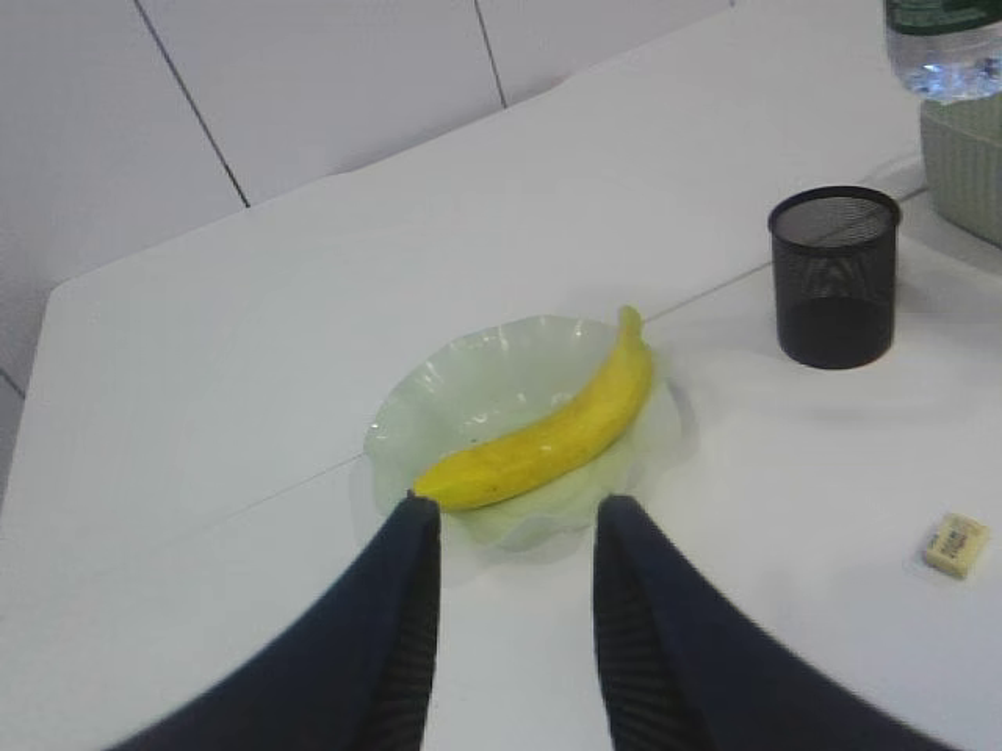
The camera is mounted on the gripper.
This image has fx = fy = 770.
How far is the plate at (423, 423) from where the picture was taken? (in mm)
574
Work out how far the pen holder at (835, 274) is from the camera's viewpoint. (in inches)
19.9
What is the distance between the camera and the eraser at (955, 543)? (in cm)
41.7
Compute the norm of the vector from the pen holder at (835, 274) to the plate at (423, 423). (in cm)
30.3
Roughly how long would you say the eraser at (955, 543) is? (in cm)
3.4
